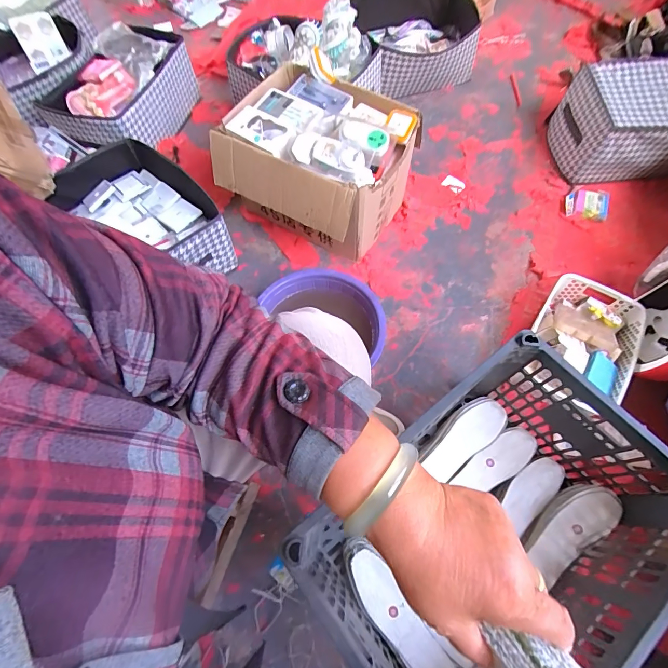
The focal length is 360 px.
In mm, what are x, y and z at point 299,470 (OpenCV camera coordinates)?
(-24, 94, 252)

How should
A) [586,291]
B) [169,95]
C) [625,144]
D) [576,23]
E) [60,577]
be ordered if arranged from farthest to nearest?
[576,23] → [169,95] → [625,144] → [586,291] → [60,577]

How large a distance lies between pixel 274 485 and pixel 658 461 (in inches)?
25.16

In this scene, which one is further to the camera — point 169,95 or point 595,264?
point 169,95

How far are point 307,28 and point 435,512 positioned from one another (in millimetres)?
1239

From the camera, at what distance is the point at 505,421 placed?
74.1cm

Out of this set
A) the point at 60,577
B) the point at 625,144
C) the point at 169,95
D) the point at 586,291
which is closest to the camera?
the point at 60,577

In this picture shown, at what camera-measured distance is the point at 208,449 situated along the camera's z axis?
38.2 centimetres

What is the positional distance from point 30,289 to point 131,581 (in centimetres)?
16.5

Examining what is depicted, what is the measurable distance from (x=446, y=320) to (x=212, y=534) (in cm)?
70.5

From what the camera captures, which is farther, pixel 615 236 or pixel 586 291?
pixel 615 236

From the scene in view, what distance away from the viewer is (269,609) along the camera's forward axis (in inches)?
25.66

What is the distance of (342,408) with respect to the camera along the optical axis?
25.0cm

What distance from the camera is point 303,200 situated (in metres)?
0.802

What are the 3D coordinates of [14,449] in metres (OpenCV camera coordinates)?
(-0.147, 0.053, 0.167)

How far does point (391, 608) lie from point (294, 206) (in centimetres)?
80.0

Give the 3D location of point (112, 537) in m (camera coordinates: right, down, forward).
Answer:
(-0.122, 0.112, 0.200)

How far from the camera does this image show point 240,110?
825 millimetres

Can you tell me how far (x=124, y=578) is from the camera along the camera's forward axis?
0.200 m

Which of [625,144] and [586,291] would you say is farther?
[625,144]

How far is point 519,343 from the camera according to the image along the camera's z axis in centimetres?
56.0

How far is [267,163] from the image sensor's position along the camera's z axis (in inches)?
31.10

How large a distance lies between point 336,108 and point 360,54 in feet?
1.256
